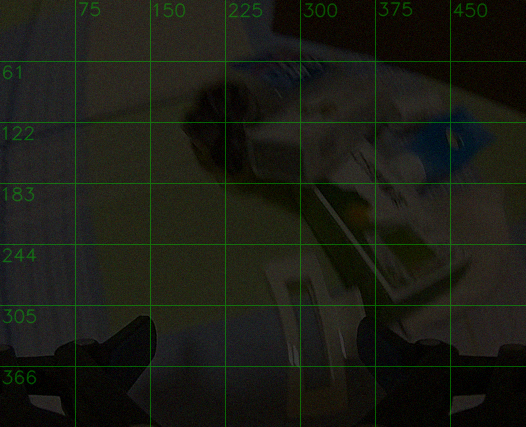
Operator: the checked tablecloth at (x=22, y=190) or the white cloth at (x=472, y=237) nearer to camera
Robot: The white cloth
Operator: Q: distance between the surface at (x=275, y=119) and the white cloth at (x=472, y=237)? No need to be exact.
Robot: 13cm
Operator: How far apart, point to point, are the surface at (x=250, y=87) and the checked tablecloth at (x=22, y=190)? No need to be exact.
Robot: 18cm
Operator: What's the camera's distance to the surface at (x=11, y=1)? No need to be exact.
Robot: 34cm
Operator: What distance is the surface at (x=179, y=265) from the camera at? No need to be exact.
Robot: 23cm
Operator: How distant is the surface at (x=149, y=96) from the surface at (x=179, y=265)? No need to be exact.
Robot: 14cm
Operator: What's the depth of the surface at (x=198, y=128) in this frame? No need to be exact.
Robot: 23cm
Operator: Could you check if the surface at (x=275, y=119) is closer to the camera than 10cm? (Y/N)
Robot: N
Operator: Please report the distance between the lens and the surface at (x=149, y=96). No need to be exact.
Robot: 29cm
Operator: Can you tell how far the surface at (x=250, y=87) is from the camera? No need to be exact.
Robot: 22cm
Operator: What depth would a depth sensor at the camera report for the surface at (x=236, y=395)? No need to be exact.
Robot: 20cm
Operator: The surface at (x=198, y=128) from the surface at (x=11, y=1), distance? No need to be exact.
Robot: 35cm
